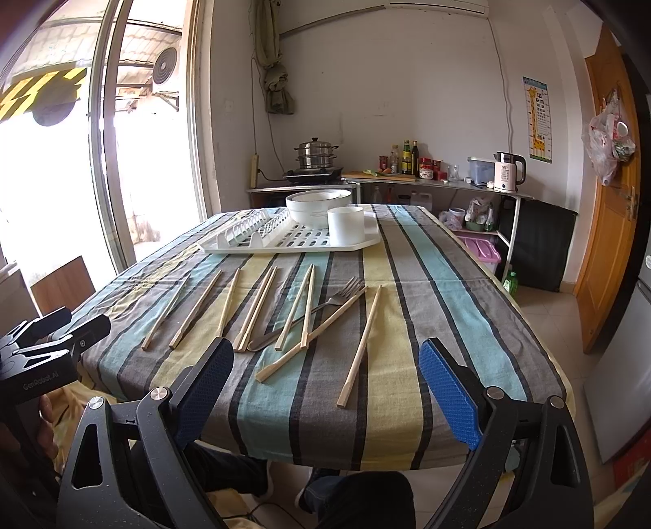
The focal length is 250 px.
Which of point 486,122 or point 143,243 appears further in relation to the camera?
point 143,243

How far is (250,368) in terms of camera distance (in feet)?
0.700

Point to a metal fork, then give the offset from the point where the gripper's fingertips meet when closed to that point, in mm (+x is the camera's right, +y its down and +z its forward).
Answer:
[336,299], offset (15, -3, 187)

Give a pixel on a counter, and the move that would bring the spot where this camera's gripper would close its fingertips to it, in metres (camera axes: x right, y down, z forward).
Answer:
(407,183), offset (0.469, -0.542, 1.166)

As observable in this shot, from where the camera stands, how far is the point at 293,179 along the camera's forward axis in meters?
1.531

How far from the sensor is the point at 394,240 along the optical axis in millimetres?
501

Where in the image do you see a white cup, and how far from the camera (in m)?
(346, 226), 0.437 m

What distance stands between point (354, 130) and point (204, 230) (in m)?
1.477

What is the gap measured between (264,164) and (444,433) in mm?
1880

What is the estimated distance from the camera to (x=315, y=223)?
0.553m

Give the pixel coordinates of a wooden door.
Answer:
(610, 227)

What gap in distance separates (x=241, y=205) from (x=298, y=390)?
1.568 m

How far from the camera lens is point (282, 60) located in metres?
1.485

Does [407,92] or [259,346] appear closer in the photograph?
[259,346]

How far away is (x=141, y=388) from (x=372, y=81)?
6.743 feet

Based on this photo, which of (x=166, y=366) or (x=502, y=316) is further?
(x=502, y=316)

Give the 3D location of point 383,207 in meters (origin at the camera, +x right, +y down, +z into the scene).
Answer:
(0.189, -0.208, 0.764)

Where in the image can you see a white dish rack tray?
(293, 241)

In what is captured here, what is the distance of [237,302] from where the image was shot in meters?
0.322

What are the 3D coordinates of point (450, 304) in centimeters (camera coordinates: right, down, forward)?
(16.1, 4.0, 28.8)

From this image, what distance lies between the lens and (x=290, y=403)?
0.179 meters

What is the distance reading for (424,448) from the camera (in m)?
0.146
